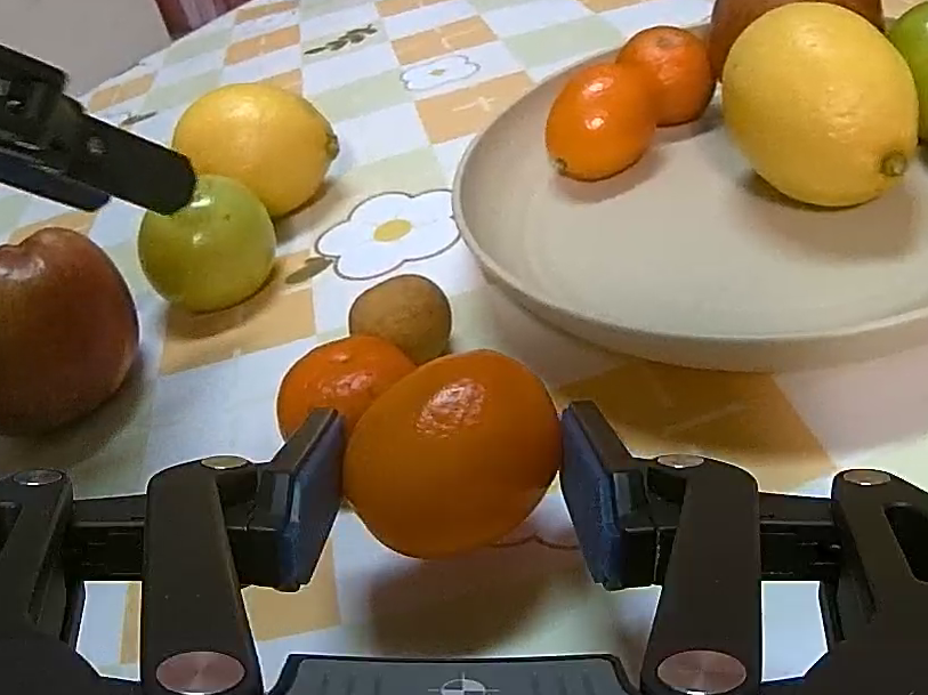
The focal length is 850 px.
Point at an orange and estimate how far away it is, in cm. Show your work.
Location: (457, 449)
Opposite edges: (363, 521), (547, 391)
Apparent span = sqrt((547 - 363)^2 + (521 - 391)^2) = 225 px
True span: about 3.6 cm
Depth = focal length * true span / apparent span = 850 * 3.6 / 225 = 13.6 cm
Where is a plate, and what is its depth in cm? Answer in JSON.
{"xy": [685, 263], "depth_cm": 23.5}
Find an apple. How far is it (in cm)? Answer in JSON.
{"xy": [38, 324], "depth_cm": 22.4}
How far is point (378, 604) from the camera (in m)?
0.167
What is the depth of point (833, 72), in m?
0.205
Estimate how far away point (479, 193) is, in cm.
26.5
